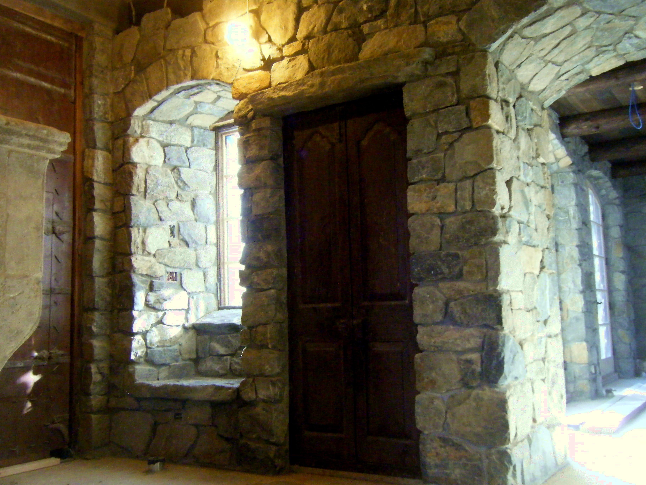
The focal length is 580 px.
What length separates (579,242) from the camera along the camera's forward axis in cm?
564

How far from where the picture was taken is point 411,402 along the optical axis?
9.80ft

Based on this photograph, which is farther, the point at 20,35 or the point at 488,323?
the point at 20,35

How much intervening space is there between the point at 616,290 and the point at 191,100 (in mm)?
5394

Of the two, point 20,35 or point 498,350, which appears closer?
point 498,350

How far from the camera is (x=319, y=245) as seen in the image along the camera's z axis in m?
3.36

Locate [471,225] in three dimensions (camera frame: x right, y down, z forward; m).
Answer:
(0.70, -0.08, 2.75)

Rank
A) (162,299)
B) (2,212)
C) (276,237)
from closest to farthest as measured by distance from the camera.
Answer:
(2,212) → (276,237) → (162,299)

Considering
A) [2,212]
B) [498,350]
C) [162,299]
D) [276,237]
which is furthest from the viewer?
[162,299]

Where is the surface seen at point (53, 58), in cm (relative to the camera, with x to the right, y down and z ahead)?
(-188, -128, 406)

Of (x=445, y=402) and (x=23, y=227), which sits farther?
(x=445, y=402)

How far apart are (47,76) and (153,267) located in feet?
4.90

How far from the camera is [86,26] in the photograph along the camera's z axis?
4.22 meters

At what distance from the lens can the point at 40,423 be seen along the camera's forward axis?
3.78 meters

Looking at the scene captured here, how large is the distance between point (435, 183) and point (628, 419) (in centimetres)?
315

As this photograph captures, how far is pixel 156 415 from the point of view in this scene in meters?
3.84

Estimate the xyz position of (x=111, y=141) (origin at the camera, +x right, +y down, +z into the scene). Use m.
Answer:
(-1.54, -0.73, 4.25)

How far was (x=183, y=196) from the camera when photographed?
4.37 m

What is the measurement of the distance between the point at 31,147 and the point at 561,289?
4.90 metres

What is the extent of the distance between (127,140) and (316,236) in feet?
5.57

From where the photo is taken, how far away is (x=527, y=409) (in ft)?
9.41

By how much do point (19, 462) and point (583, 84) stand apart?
187 inches

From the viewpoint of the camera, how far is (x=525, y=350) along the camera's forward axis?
291 cm
